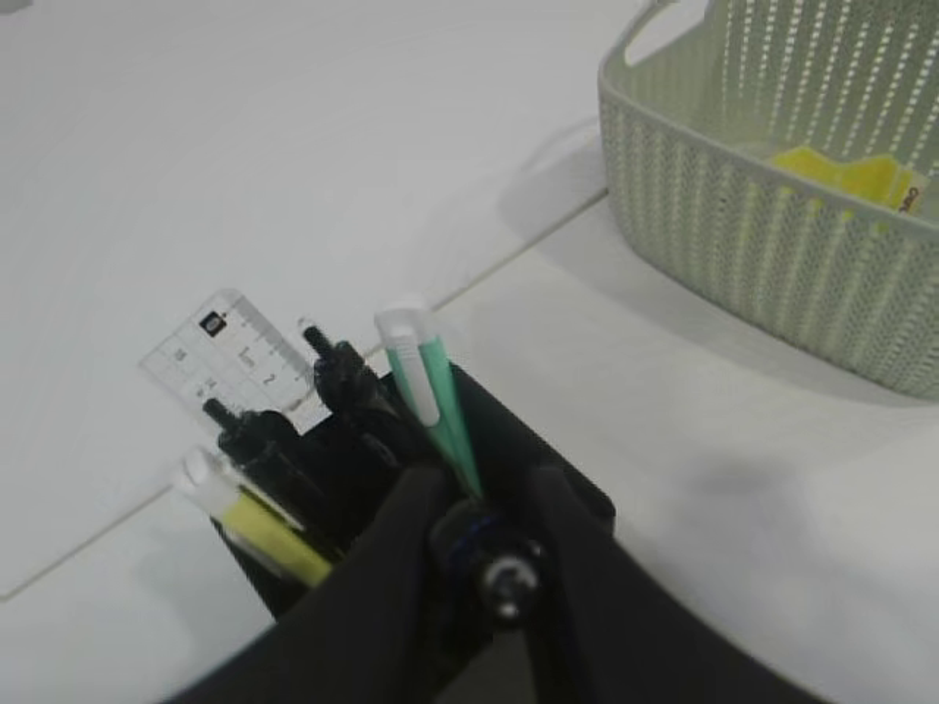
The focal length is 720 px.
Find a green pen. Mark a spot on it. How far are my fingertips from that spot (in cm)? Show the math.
Where the fingertips would meet: pixel (486, 540), depth ≈ 12.0 cm
Green pen: pixel (418, 360), depth ≈ 19.0 cm
Forward = object depth - fingertip depth = 19.0 - 12.0 = 7.0 cm
Right of the fingertips ≈ -1.6 cm
Down from the fingertips ≈ -2.7 cm
Total distance = √(forward² + right² + down²) = √(7.0² + (-1.6)² + (-2.7)²) = 7.7 cm
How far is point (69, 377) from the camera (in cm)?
35.2
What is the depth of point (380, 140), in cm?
46.3
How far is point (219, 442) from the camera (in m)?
0.169
